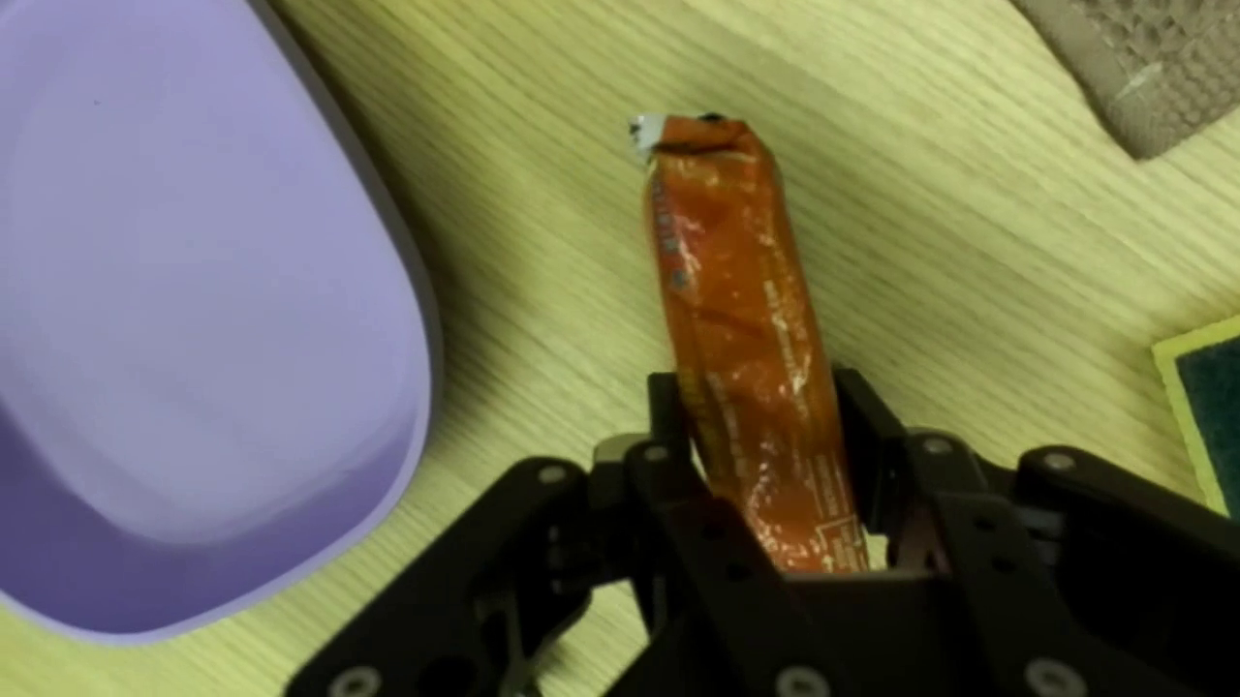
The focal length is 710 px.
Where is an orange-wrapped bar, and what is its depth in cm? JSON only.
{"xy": [727, 243], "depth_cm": 13.9}
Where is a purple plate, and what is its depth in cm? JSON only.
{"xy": [195, 243], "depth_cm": 19.8}
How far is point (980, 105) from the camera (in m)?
0.15
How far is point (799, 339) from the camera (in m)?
0.14
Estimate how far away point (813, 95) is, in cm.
15.9
